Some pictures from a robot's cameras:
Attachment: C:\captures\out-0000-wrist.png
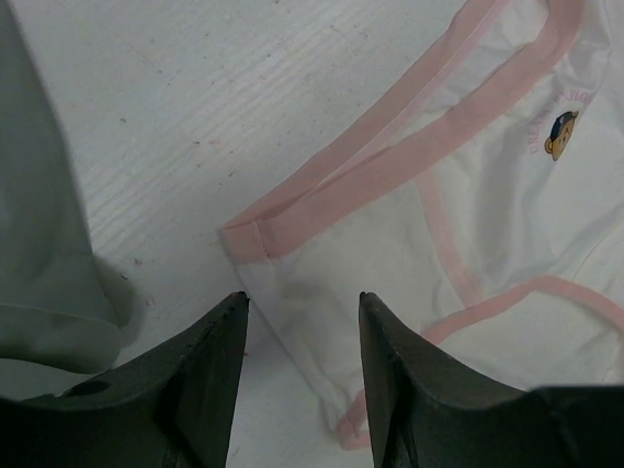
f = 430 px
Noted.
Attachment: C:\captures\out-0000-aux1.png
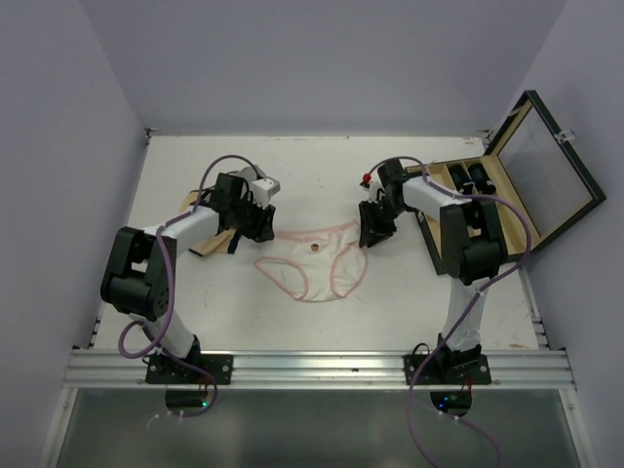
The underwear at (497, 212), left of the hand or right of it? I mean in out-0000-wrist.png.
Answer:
right
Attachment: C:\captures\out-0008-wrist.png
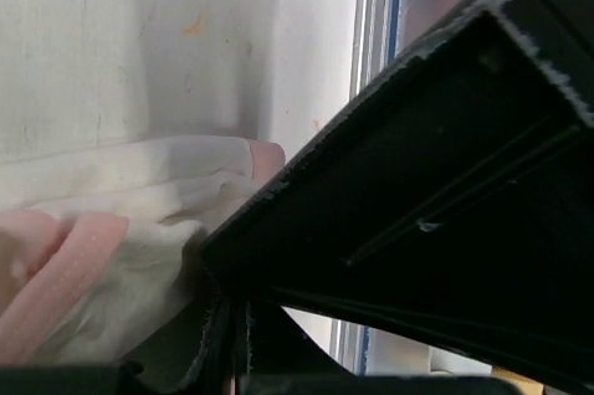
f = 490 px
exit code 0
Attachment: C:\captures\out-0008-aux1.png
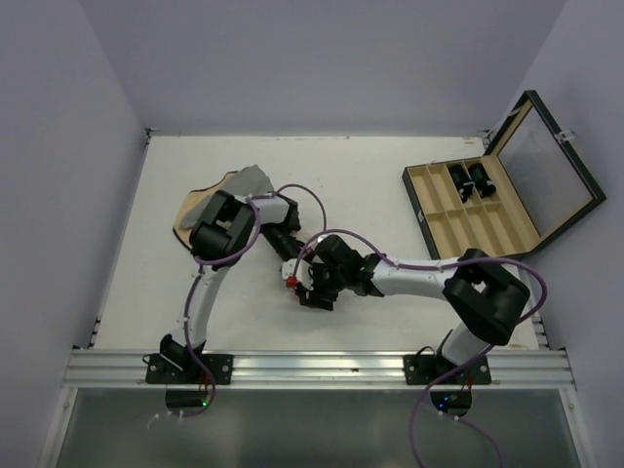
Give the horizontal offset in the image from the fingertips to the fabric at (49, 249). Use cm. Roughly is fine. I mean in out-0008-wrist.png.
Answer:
left 3 cm
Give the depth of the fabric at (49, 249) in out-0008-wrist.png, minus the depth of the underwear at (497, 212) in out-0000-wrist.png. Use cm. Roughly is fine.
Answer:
-11 cm
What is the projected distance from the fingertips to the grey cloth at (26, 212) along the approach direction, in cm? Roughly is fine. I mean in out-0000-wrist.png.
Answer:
2 cm
